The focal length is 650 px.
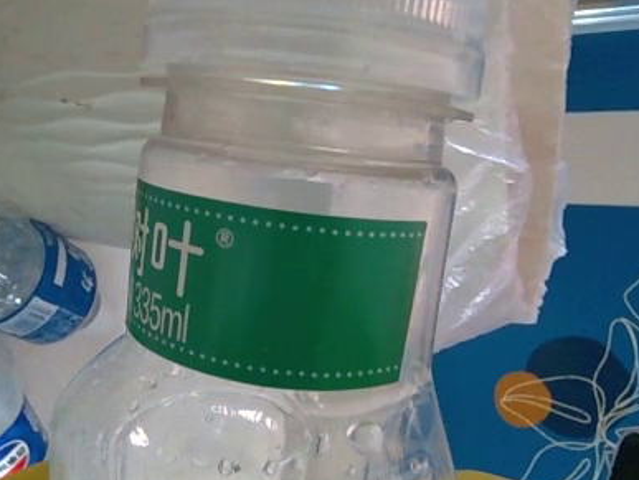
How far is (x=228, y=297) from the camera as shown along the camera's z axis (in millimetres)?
77

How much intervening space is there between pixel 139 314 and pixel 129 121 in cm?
19.7

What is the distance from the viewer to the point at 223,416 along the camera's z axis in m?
0.08

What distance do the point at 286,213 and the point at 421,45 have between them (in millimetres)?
27

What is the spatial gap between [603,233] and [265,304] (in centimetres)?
75.3

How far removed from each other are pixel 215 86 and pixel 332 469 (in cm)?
4.9

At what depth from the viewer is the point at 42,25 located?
10.64 inches

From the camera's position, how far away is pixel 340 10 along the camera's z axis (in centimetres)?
7.9

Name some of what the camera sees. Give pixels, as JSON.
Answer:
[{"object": "clear green-labelled bottle", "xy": [288, 362]}]

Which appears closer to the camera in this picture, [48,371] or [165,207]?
[165,207]

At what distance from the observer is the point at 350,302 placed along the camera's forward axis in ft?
0.26

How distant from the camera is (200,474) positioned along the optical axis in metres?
0.07

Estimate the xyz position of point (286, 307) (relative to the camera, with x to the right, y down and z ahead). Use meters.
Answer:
(-0.004, 0.008, 0.076)

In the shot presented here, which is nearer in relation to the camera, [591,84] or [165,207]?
[165,207]

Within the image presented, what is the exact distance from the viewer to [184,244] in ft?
0.26

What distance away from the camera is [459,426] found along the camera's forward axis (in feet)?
2.50

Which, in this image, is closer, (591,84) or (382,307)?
(382,307)

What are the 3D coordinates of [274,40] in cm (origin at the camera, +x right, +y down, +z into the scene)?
(-0.6, -2.4, 8.0)
